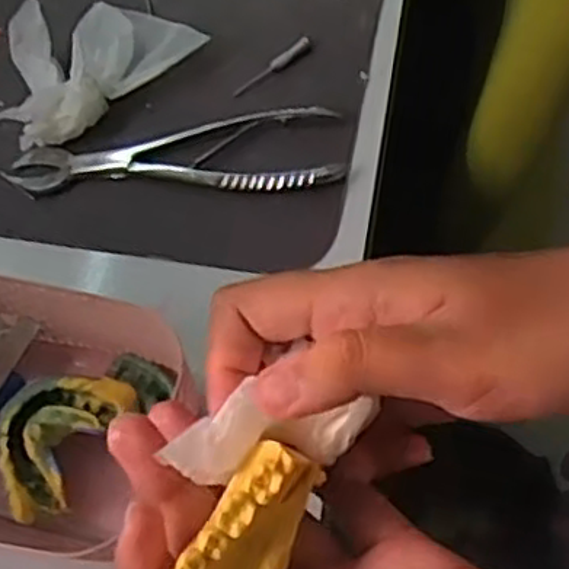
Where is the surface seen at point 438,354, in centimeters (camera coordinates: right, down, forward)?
(3.9, 1.7, 21.9)

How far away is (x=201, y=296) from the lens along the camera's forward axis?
1.689 feet

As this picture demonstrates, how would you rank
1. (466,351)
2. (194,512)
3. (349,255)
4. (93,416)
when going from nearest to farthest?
(466,351), (194,512), (93,416), (349,255)

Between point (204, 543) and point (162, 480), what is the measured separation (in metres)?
0.024

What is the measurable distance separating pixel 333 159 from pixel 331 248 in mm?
53

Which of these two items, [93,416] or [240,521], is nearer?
[240,521]

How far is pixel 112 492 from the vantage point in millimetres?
474

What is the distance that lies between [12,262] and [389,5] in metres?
0.288

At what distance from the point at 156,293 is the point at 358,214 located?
0.412 ft

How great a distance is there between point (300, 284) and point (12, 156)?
356 mm

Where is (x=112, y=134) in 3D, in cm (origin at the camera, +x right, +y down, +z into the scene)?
(-10.3, -9.1, 54.7)

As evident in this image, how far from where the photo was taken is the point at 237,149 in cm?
53.4

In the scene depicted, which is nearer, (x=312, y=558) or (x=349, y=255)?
(x=312, y=558)

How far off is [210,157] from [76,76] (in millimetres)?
94

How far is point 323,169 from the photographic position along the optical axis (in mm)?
521

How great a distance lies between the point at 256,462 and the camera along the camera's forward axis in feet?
0.774

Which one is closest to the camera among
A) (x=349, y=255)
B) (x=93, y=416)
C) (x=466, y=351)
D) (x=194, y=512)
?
(x=466, y=351)

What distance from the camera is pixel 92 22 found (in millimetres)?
560

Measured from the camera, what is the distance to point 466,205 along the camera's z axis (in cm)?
66.4

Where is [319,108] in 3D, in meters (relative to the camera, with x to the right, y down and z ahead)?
(0.021, -0.108, 0.538)

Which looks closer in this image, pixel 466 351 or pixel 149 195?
pixel 466 351

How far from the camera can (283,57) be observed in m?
0.554

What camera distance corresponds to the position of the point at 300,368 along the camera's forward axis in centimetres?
22.7
